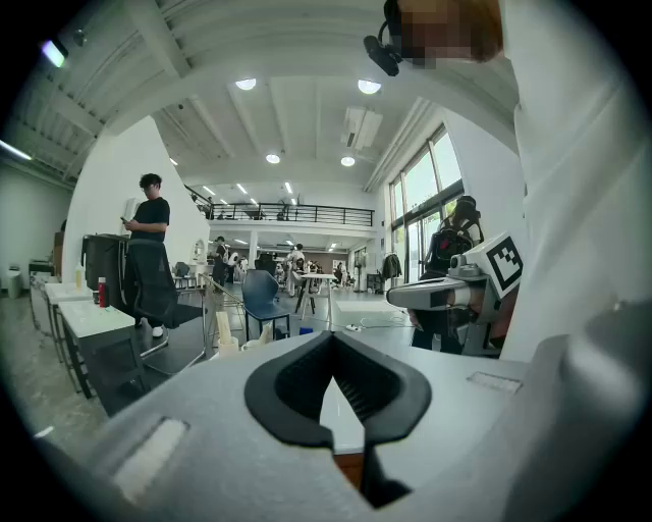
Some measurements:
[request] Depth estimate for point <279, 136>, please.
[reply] approx. 4.64 metres
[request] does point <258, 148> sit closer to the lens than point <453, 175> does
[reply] no
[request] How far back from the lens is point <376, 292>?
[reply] approx. 5.45 metres
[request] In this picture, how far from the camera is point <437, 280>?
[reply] approx. 0.22 metres
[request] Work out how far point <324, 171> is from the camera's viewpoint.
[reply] approx. 5.71 metres
